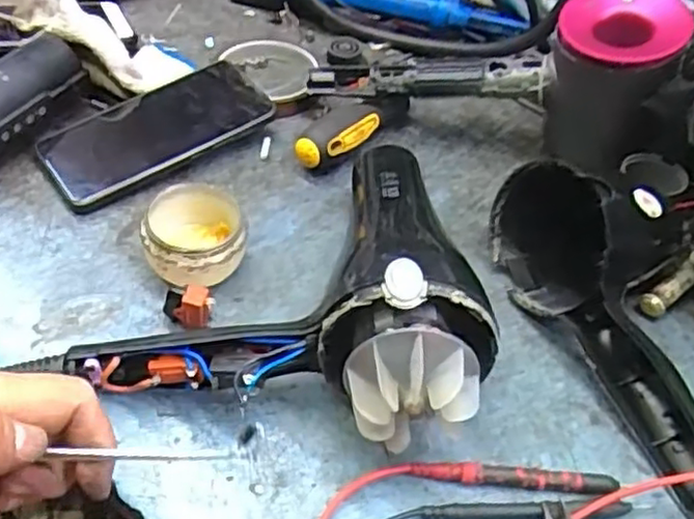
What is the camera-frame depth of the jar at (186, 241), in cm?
44.0
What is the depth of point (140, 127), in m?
0.516
